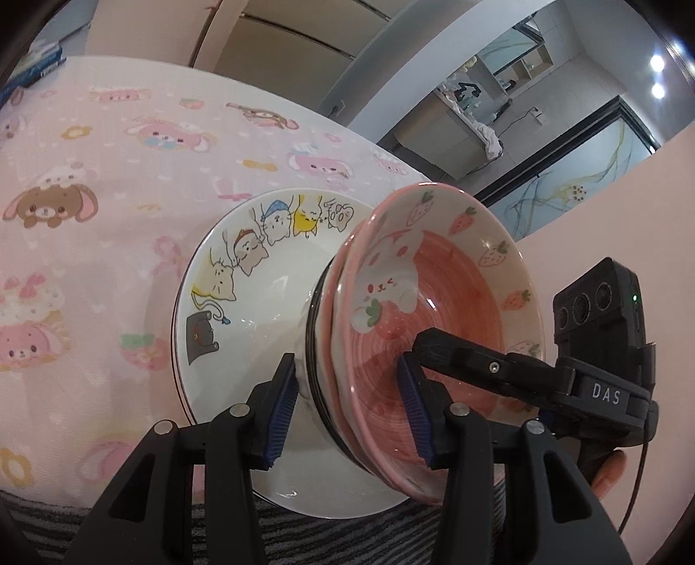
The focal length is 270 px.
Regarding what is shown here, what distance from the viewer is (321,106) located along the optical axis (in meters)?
1.457

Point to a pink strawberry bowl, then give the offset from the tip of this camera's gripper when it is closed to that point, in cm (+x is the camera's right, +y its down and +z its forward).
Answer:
(456,296), offset (6.6, -3.1, 1.9)

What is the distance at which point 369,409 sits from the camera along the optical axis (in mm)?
110

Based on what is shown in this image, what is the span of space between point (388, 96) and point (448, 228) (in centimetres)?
136.8

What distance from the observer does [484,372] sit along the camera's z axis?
102 mm

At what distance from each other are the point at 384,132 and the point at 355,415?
1.587m

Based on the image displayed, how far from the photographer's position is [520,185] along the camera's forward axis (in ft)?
5.347

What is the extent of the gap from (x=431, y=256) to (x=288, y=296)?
0.091 meters

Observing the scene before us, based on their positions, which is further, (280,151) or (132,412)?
(280,151)

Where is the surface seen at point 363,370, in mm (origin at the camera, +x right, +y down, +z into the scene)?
(8, 36, 118)

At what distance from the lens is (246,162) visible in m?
0.218

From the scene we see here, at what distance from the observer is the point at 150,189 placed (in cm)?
14.9

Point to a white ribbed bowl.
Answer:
(304, 348)

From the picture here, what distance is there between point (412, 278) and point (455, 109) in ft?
5.054

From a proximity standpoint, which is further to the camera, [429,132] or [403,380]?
[429,132]

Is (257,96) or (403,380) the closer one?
(403,380)

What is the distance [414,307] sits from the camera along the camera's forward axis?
0.475 ft

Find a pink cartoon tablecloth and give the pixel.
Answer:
(109, 217)

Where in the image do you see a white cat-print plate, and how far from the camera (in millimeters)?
[261, 313], 152 millimeters

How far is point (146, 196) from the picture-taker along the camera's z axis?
0.145 metres

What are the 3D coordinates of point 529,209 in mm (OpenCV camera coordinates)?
(1377, -607, 1592)
